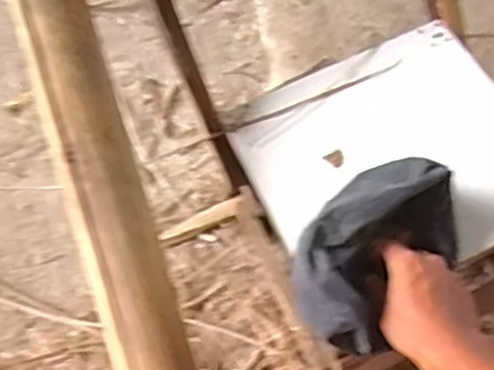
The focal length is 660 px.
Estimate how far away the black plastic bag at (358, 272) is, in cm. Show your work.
Endpoints: (374, 167), (374, 353)
Physical span ≈ 16.5 cm
Span in pixels = 353 - 167 = 186 px
Distance = focal length * physical span / span in pixels = 660 * 16.5 / 186 = 58.5 cm
